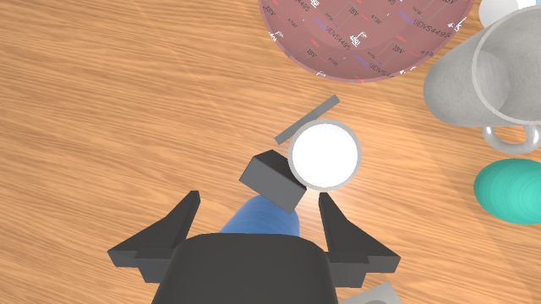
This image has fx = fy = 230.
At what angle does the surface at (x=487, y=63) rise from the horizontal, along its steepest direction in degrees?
0
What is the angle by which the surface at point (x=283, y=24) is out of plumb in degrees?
63
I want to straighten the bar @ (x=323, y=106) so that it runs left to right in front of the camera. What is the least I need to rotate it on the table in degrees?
36
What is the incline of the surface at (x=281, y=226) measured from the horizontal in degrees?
90
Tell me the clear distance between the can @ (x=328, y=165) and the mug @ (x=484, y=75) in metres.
0.109
